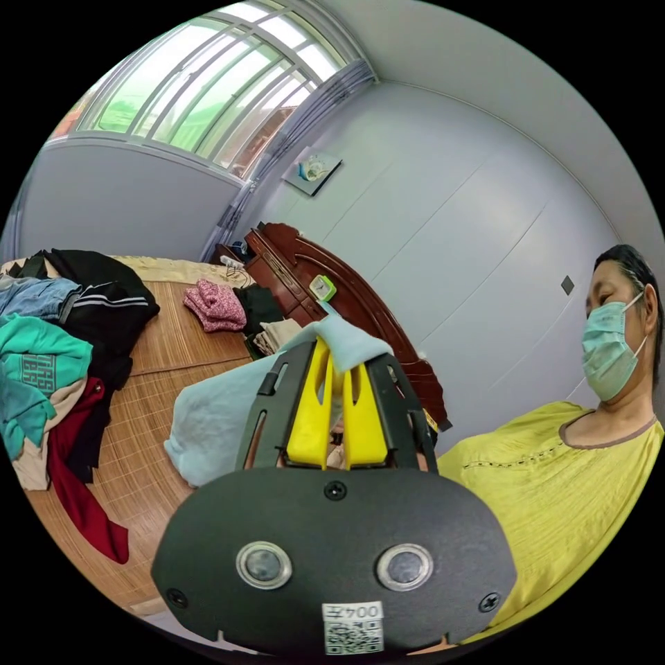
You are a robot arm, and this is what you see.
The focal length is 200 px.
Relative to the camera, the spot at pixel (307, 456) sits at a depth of 6.2 centimetres.
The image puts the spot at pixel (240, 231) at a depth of 228.8 centimetres.
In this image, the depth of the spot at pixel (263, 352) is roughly 100.5 centimetres.
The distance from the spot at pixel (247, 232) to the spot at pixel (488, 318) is 289.3 centimetres.
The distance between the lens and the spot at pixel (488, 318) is 116.6 centimetres.
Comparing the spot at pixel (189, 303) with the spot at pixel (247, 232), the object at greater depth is the spot at pixel (247, 232).
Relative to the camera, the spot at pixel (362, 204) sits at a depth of 154.6 centimetres.
